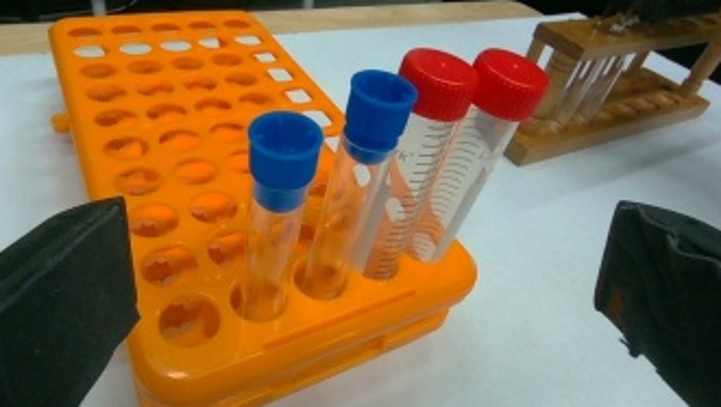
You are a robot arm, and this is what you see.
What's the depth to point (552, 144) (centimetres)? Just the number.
33.1
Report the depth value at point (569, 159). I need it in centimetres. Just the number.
34.7
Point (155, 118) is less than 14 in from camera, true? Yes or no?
Yes.
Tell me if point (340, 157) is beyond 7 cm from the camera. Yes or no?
Yes.
